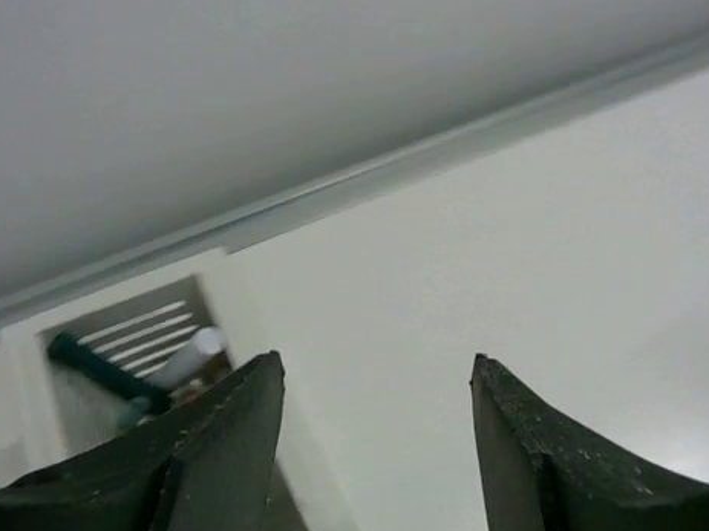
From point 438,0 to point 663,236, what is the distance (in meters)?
0.25

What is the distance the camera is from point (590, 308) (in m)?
0.42

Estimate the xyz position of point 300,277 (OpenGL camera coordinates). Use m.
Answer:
(-0.039, -0.009, -0.448)

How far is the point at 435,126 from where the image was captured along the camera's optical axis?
22.01 inches

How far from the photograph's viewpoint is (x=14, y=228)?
449mm

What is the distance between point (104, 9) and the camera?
37.2 cm

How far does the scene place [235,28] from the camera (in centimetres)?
41.3

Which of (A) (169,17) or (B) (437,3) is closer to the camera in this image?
(A) (169,17)

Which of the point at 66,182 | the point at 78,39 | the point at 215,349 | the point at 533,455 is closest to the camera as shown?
the point at 533,455

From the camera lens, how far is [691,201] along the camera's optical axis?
1.554 ft

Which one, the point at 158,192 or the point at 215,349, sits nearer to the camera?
the point at 215,349

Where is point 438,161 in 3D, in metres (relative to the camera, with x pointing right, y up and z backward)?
(0.075, 0.092, -0.531)

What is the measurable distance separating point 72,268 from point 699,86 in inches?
22.91

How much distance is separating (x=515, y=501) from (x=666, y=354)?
0.36 m

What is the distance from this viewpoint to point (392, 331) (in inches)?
16.50

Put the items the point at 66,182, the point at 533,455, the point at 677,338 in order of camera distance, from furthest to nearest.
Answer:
the point at 66,182
the point at 677,338
the point at 533,455

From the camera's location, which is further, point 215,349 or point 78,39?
point 78,39

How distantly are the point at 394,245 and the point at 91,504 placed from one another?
1.327 ft

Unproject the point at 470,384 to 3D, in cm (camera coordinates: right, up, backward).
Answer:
(7.8, -8.0, -39.3)

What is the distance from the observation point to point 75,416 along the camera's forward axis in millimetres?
270

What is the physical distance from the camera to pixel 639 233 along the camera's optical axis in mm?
458

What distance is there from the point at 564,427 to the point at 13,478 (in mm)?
383

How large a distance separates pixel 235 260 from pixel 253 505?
1.132 ft
